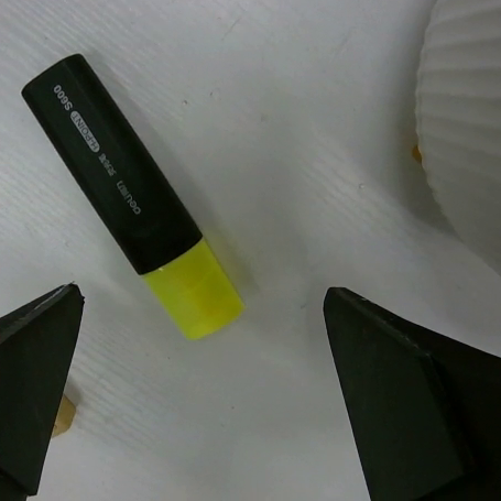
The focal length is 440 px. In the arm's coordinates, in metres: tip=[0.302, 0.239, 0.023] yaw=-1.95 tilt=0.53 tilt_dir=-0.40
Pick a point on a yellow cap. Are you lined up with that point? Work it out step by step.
Yellow cap: at (196, 292)
Where the gripper would land: (200, 290)
Error right in the image ≈ -0.001 m
Error up in the image ≈ -0.001 m
Image right, in the arm's axes = (cos(yaw), sin(yaw)) = (cos(-1.95), sin(-1.95)) = (-0.370, -0.929)
Image up, in the arm's axes = (-sin(yaw), cos(yaw)) = (0.929, -0.370)
Move = error right × image right + error up × image up = -0.001 × (-0.370, -0.929) + (-0.001) × (0.929, -0.370) = (-0.001, 0.001) m
Target = tip + move = (0.302, 0.239) + (-0.001, 0.001) = (0.301, 0.240) m
Length of the move = √((-0.001)² + 0.001²) = 0.001 m
Lined up (within 0.02 m)? 0.001 < 0.02, so yes
